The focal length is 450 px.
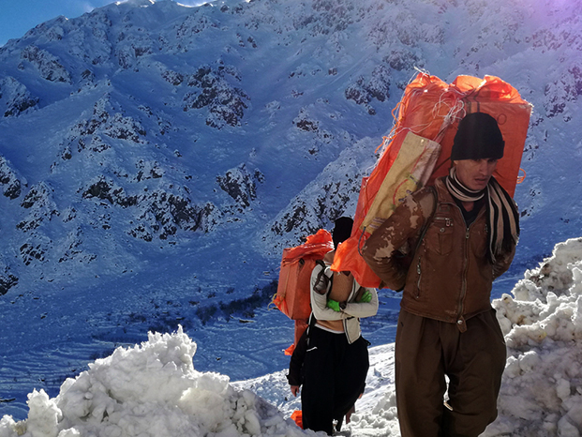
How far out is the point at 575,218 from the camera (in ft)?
54.0

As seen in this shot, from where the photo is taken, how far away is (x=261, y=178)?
24.9 metres

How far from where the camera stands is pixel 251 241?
20.1 metres

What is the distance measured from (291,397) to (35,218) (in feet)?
63.6

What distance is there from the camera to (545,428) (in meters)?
2.73

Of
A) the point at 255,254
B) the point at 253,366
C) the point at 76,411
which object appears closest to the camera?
the point at 76,411

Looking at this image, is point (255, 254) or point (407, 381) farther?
point (255, 254)

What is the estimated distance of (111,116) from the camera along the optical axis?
26454 millimetres

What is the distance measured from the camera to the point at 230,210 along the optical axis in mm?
22431

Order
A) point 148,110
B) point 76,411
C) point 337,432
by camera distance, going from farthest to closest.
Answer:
point 148,110 > point 337,432 > point 76,411

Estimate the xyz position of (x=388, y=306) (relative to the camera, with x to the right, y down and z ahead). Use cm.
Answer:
(268, 243, 1266)

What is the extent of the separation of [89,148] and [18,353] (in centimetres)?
1485

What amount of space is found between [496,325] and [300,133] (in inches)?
1058

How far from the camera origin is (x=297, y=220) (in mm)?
20011

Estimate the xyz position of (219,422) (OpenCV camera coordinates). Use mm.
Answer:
(-421, 1197, 2595)

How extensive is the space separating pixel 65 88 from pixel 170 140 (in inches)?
668

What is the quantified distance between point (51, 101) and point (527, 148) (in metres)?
33.4

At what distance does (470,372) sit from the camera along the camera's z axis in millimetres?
2285

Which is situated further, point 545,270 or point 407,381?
point 545,270

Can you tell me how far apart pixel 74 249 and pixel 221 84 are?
768 inches

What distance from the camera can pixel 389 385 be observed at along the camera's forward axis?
4720 millimetres

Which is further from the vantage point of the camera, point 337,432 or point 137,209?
point 137,209

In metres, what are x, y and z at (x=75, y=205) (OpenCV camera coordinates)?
(-10.76, -0.64, 21.49)
